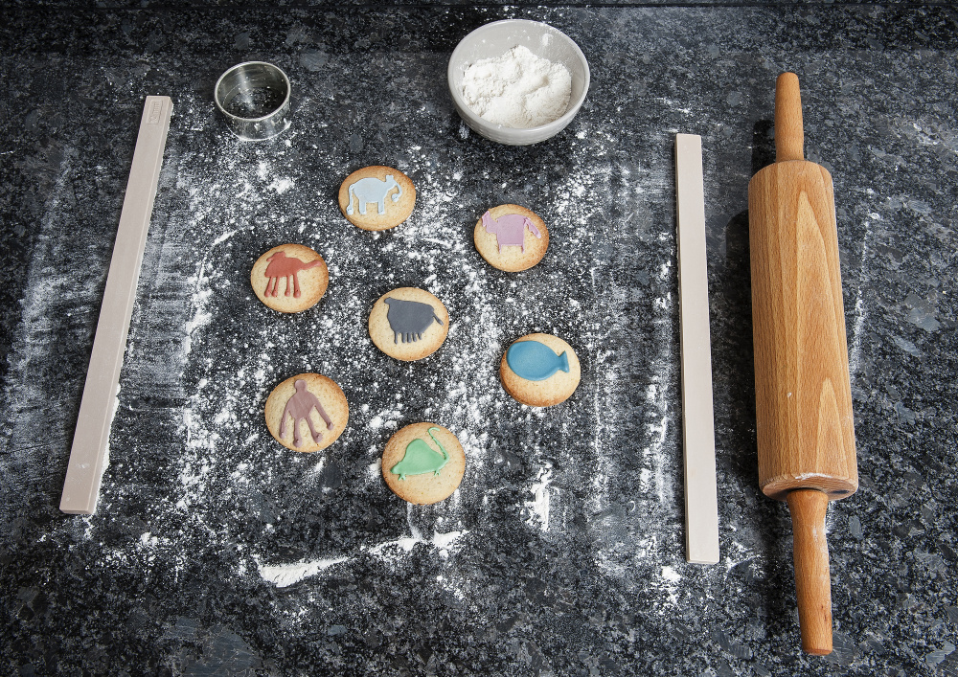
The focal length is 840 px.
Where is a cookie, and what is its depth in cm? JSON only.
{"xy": [307, 412], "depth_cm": 61.3}
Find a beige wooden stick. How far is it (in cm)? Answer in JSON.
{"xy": [695, 352], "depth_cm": 63.2}
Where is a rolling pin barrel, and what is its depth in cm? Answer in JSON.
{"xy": [801, 355], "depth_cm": 58.1}
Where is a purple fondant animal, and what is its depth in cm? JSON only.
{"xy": [510, 229], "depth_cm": 64.5}
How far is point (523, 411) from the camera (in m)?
0.63
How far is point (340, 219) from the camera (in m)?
0.67
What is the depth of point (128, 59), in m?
0.72
